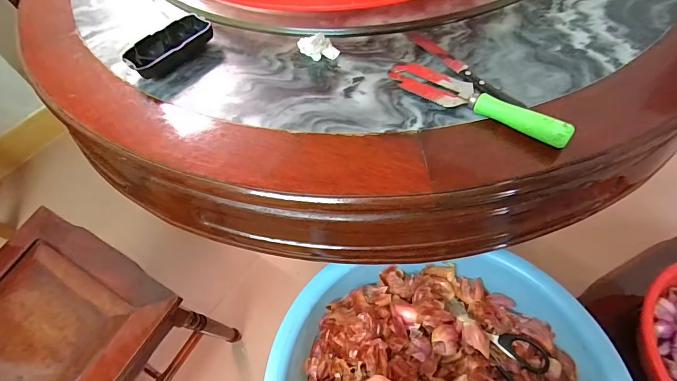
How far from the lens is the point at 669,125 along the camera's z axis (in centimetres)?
36.3

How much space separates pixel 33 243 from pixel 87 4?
517 mm

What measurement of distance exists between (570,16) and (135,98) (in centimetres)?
54.2

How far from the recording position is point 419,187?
1.124 feet

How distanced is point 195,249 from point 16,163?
697 mm

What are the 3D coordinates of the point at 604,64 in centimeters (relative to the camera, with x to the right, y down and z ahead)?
(29.7, -14.1, 41.2)

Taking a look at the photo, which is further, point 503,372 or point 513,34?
point 513,34

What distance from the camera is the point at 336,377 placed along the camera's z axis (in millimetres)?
417

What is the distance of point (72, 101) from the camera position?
442mm

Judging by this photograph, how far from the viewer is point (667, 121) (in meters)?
0.359

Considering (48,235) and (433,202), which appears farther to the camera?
(48,235)

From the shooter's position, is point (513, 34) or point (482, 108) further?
point (513, 34)

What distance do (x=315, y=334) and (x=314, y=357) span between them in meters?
0.025

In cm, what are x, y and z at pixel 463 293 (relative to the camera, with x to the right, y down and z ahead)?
(15.6, 12.8, 46.0)

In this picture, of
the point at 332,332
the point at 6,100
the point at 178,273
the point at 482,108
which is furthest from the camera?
the point at 6,100

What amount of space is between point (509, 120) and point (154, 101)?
1.292 ft

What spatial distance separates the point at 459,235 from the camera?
408 millimetres

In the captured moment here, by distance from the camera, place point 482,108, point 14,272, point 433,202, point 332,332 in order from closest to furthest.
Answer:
point 433,202, point 482,108, point 332,332, point 14,272

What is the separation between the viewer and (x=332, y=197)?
0.350m

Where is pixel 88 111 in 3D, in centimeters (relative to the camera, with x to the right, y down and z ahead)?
(-29.0, -9.1, 42.7)

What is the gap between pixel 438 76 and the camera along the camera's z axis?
416 millimetres

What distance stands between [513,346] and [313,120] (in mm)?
343

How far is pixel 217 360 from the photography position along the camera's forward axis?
39.11 inches
